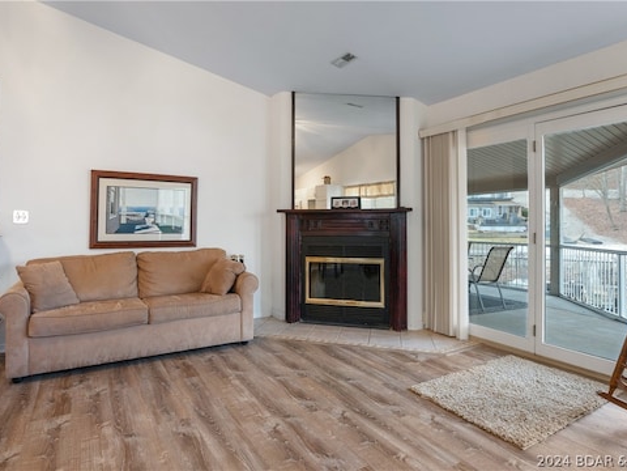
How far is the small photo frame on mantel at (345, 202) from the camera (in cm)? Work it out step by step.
Endpoints: (330, 202), (361, 202)
Physical span ≈ 33.8 cm
Apparent span = 361 - 330 = 31 px
Focal length ≈ 370 px
Depth = focal length * physical span / apparent span = 370 * 33.8 / 31 = 403.4 cm
